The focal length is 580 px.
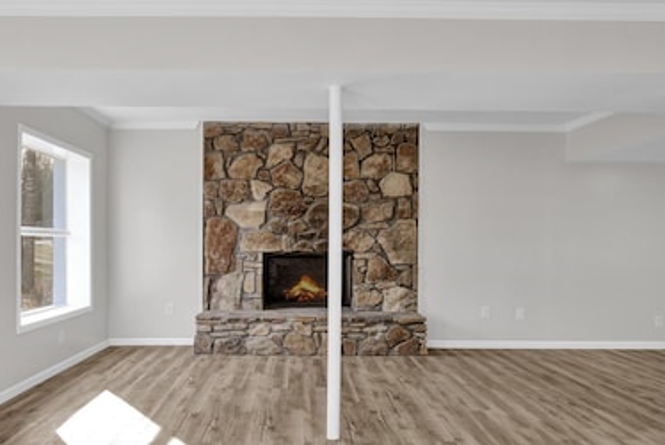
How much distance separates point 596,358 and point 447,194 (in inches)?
93.8

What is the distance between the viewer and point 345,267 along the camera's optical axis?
6858 millimetres

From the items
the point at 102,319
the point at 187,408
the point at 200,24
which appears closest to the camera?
the point at 200,24

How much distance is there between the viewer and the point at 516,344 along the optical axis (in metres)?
6.80

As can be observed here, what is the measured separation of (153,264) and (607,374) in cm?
489

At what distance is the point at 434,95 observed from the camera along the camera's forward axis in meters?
4.11

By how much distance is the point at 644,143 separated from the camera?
569 centimetres

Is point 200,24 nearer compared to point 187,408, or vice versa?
point 200,24

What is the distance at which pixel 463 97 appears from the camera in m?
4.17

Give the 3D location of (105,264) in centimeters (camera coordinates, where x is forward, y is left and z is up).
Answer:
(656, 263, -49)

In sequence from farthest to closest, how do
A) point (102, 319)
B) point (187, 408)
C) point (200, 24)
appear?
point (102, 319), point (187, 408), point (200, 24)

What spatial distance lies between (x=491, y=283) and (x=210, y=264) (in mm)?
3278

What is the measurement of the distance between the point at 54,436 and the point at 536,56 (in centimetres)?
371

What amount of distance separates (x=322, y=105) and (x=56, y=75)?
6.24 ft

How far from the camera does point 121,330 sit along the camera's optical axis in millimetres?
6588

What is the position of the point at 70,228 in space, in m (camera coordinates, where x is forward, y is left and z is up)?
(6.06, 2.81, -0.07)

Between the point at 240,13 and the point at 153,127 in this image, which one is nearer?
the point at 240,13

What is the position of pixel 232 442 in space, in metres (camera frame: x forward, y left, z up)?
(3.39, 0.61, -1.33)

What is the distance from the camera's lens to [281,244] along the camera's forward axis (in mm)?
6704

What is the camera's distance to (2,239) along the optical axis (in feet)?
13.9

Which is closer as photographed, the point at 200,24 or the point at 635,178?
the point at 200,24

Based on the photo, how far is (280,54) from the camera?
11.3 feet

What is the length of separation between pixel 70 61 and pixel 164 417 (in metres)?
2.37
